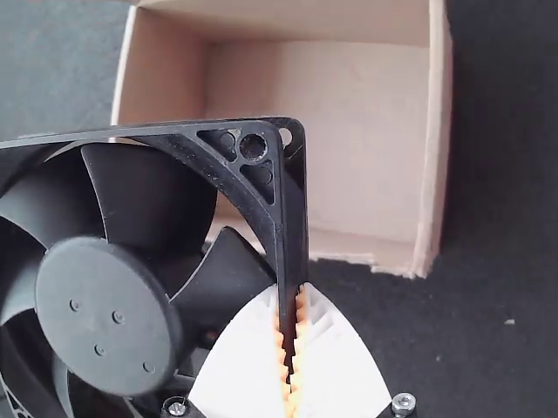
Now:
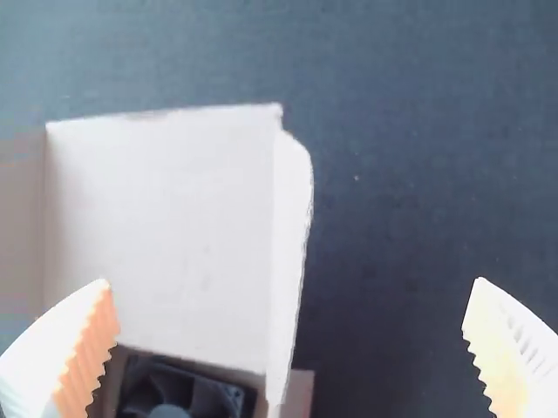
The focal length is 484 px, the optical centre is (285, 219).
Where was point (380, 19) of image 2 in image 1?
out of view
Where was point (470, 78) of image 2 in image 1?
out of view
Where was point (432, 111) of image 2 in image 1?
out of view
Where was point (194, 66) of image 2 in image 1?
out of view
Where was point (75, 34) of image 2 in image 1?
out of view
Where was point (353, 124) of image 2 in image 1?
out of view
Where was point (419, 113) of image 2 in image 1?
out of view
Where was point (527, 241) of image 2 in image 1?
out of view
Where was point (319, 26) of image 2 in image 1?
out of view
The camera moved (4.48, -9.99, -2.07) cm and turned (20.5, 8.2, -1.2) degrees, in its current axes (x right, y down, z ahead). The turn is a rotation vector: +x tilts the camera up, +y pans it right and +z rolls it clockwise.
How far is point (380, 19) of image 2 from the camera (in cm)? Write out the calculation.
Match in image 1: out of view, so can't triangulate
Depth by eye ≈ 38.6 cm
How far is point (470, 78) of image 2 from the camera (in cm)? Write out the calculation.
Match in image 1: out of view, so can't triangulate
Depth by eye ≈ 35.0 cm
